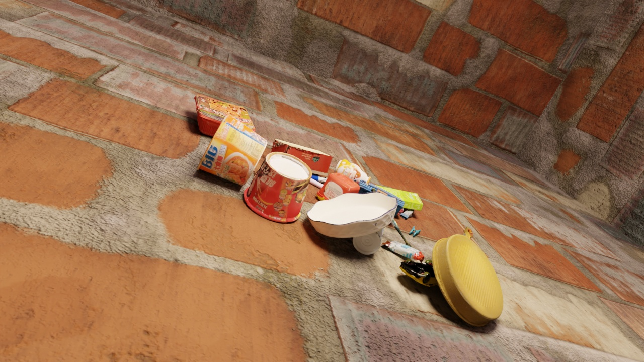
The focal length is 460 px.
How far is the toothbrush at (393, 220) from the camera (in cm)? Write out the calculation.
Edges: (381, 188), (408, 245)
Actual size across the line of sight ≈ 15.6 cm
Size in pixels = sqrt((408 - 381)^2 + (245 - 188)^2) = 63 px
Depth = focal length * actual size / size in pixels = 460 * 15.6 / 63 = 113.9 cm
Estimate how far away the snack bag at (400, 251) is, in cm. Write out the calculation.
Edges: (383, 243), (424, 260)
Actual size across the line of sight ≈ 10.5 cm
Size in pixels = sqrt((424 - 383)^2 + (260 - 243)^2) = 44 px
Depth = focal length * actual size / size in pixels = 460 * 10.5 / 44 = 109.8 cm
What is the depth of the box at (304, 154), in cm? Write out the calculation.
Edges: (271, 147), (329, 166)
Actual size across the line of sight ≈ 17.3 cm
Size in pixels = sqrt((329 - 271)^2 + (166 - 147)^2) = 61 px
Depth = focal length * actual size / size in pixels = 460 * 17.3 / 61 = 130.5 cm
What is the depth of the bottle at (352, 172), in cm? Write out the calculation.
Edges: (337, 163), (370, 179)
Actual size across the line of sight ≈ 11.1 cm
Size in pixels = sqrt((370 - 337)^2 + (179 - 163)^2) = 37 px
Depth = focal length * actual size / size in pixels = 460 * 11.1 / 37 = 138.0 cm
